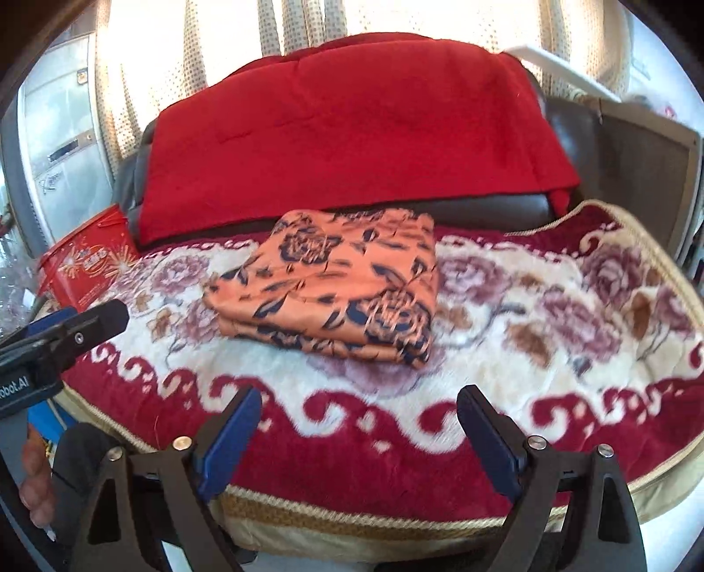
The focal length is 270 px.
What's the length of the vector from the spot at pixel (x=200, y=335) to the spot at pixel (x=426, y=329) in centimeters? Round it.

31 cm

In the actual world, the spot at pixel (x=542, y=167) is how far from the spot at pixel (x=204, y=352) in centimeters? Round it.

73 cm

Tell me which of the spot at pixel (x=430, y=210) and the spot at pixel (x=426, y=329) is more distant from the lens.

The spot at pixel (x=430, y=210)

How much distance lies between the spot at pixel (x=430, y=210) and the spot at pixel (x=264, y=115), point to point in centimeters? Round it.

49 cm

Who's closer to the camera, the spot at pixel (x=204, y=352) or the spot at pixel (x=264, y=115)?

The spot at pixel (x=204, y=352)

